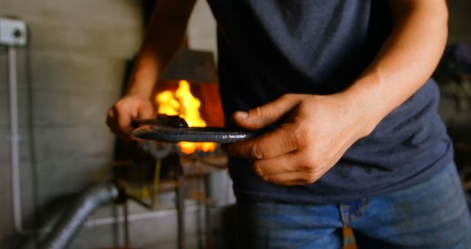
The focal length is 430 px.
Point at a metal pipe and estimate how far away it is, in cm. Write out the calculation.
Location: (15, 144)
Edge pixels: (10, 46), (19, 233)
Size in the image = sqrt((19 - 10)^2 + (233 - 46)^2) = 187 px
Real size ≈ 105.0 cm
Depth = focal length * real size / size in the image = 430 * 105.0 / 187 = 241.4 cm
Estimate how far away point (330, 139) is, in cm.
59.2
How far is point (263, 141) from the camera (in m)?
0.591
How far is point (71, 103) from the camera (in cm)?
263.6
